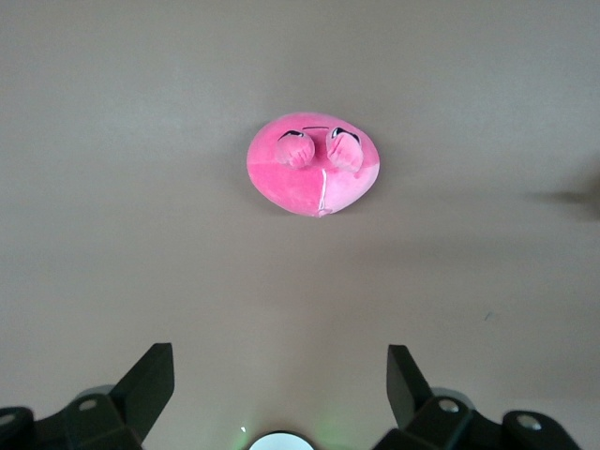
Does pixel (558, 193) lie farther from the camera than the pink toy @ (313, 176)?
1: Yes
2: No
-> 1
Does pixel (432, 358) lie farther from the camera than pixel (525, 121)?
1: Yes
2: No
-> 1
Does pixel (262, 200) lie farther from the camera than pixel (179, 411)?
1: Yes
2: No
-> 2
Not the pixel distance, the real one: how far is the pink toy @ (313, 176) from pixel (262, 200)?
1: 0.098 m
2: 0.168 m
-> 2
